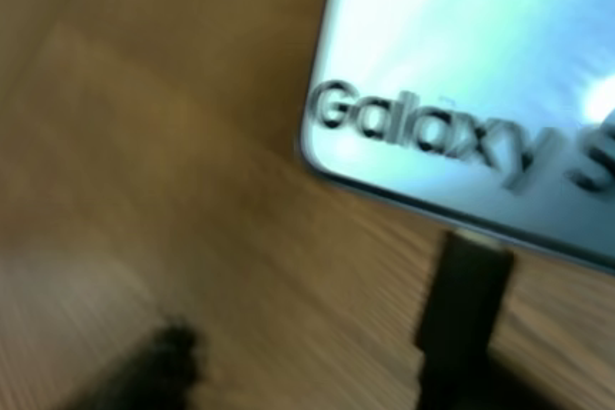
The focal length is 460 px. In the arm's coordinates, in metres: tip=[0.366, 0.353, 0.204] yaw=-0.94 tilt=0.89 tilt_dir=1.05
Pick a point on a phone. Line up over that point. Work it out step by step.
Phone: pixel (548, 99)
Going straight down, the gripper lands at: (487, 348)
Gap right in the picture ≈ 0.048 m
Gap up in the picture ≈ 0.032 m
Picture right, in the arm's axes = (cos(yaw), sin(yaw)) = (cos(-0.94), sin(-0.94)) = (0.590, -0.808)
Picture up, in the arm's axes = (-sin(yaw), cos(yaw)) = (0.808, 0.590)
Move = gap right × picture right + gap up × picture up = 0.048 × (0.590, -0.808) + 0.032 × (0.808, 0.590) = (0.054, -0.020) m
Target = tip + move = (0.366, 0.353) + (0.054, -0.020) = (0.420, 0.333) m
Length of the move = √(0.054² + (-0.020)²) = 0.058 m
Lined up before moving (within 0.02 m)? 0.058 ≥ 0.02, so no
